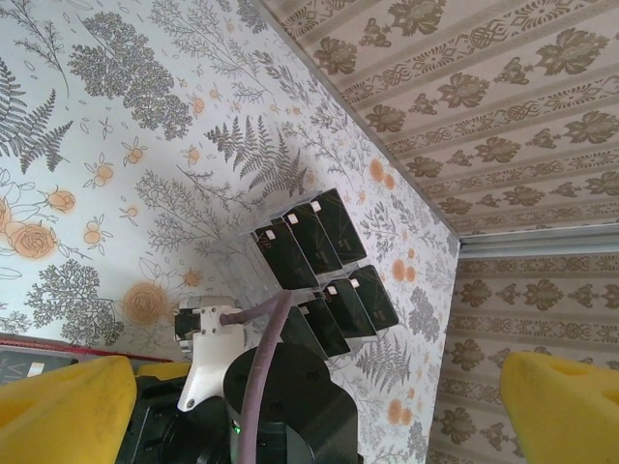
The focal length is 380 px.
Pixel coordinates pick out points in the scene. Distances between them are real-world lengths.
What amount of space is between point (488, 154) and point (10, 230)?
2.171ft

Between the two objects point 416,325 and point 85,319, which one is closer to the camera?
point 85,319

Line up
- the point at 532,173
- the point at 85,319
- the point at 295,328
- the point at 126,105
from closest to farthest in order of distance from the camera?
the point at 85,319 < the point at 126,105 < the point at 295,328 < the point at 532,173

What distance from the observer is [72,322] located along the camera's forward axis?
0.316 m

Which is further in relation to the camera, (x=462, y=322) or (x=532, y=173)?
(x=462, y=322)

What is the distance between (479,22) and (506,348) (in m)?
0.602

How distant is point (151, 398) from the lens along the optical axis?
249 mm

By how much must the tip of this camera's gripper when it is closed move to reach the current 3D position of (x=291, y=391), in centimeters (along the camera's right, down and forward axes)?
(-1.3, 4.7, 10.0)

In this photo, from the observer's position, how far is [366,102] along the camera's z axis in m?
0.629

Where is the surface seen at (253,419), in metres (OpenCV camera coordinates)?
(-0.028, 0.087, 0.175)

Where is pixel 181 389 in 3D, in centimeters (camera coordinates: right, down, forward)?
(-9.5, 11.3, 26.9)

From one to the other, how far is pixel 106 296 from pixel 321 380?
0.235 metres

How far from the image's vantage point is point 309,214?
1.321 feet

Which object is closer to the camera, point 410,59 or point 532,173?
point 410,59

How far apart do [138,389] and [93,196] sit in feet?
0.586

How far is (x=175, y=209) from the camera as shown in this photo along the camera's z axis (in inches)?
15.36

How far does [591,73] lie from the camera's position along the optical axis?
47.6 centimetres

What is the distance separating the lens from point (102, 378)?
81 millimetres

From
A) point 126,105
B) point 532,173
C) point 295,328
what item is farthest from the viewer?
point 532,173

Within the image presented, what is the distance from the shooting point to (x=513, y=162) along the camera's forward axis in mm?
650

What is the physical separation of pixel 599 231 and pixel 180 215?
769mm

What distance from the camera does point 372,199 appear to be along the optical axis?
64.0 cm

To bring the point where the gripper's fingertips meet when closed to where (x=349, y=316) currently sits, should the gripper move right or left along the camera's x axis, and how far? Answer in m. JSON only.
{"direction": "right", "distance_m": 0.043}

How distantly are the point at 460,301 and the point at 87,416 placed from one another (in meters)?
0.894

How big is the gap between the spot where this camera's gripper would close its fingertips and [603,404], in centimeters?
5.7

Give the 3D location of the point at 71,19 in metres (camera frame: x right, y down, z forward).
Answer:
(-0.217, -0.191, 0.335)

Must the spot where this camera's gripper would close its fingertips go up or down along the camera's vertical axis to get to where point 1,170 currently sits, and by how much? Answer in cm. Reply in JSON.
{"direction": "up", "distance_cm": 8.3}
